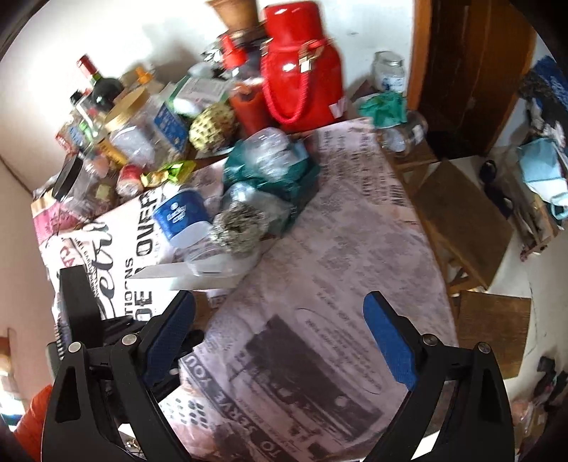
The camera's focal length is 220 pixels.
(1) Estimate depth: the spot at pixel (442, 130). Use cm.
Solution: It's 102.7 centimeters away.
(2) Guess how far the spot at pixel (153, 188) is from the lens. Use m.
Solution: Its depth is about 0.330 meters.
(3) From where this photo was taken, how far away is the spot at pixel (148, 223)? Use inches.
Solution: Roughly 12.3 inches.
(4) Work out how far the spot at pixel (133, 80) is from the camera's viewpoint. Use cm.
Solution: Somewhere near 34.9 centimeters.
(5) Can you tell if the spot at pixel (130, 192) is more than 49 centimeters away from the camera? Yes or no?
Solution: no
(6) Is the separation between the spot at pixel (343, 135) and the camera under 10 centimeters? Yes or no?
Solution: no
